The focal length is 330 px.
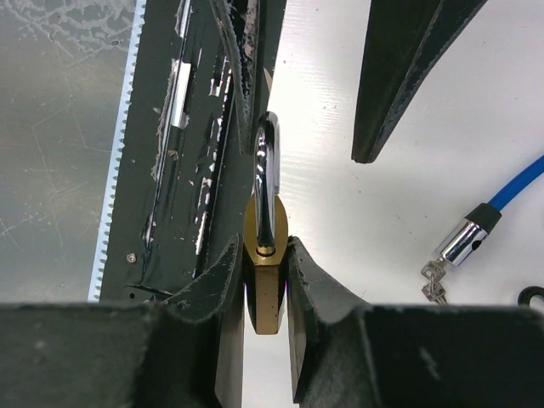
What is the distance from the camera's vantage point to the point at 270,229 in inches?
4.26

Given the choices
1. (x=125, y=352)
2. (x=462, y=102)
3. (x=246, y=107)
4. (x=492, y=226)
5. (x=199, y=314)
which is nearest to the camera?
(x=125, y=352)

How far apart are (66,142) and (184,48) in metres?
0.180

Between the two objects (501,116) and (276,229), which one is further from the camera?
(501,116)

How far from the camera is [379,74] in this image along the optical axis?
108 mm

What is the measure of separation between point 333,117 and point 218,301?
284mm

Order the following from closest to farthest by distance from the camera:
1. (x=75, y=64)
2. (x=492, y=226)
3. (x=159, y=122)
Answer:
1. (x=492, y=226)
2. (x=159, y=122)
3. (x=75, y=64)

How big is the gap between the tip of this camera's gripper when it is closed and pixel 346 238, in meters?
0.195

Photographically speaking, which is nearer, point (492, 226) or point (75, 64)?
point (492, 226)

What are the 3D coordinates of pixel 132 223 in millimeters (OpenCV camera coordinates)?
(-157, 21, 373)

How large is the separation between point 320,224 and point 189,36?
246 mm

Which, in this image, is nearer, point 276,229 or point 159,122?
point 276,229

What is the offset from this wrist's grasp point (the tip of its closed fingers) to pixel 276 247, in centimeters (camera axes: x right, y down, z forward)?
(0.3, -0.2, -3.4)

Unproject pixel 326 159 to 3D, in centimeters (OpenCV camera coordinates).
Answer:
(5.5, -4.6, 33.2)

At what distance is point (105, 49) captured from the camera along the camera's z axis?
379 mm

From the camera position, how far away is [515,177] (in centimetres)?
28.7

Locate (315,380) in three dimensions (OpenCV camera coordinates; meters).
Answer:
(0.008, 0.033, 0.062)

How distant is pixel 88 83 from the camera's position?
384 millimetres

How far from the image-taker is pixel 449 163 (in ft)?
1.007

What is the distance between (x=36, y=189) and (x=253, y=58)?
16.54 inches

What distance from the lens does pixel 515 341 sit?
3.3cm

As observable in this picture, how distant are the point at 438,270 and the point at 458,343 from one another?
0.305 meters

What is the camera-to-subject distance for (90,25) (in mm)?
383

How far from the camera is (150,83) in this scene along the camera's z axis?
0.366 meters

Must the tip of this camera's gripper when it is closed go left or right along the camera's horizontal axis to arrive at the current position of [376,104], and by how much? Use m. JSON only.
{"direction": "right", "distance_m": 0.037}

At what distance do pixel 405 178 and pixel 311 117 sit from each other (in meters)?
0.109

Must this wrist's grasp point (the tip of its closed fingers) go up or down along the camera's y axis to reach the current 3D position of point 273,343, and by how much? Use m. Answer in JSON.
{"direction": "down", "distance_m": 0.128}
